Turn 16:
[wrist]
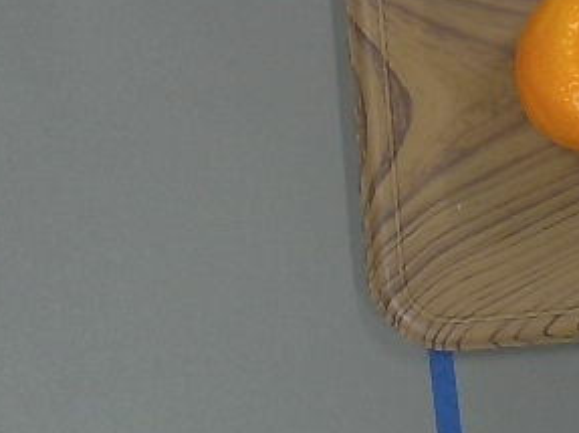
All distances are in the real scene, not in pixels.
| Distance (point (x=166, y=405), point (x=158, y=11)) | 6 inches |
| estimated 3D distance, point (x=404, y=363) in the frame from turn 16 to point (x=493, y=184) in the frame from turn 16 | 3 inches |
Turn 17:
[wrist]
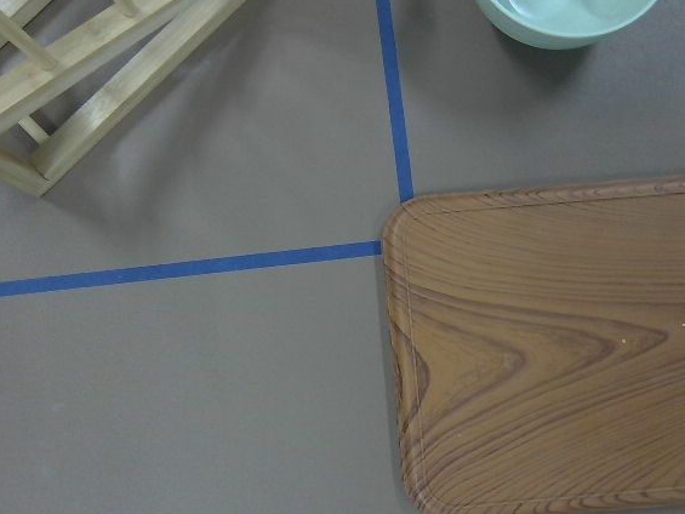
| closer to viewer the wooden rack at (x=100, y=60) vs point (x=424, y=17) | The wooden rack at (x=100, y=60) |
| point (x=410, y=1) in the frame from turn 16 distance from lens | 15 inches |
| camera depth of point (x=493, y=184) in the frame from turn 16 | 14 inches |
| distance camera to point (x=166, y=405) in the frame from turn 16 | 16 inches |
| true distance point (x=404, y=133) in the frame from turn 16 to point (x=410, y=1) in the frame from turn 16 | 2 inches |
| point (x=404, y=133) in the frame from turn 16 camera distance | 15 inches |
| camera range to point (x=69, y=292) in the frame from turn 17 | 16 inches |
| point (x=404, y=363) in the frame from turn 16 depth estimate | 15 inches |
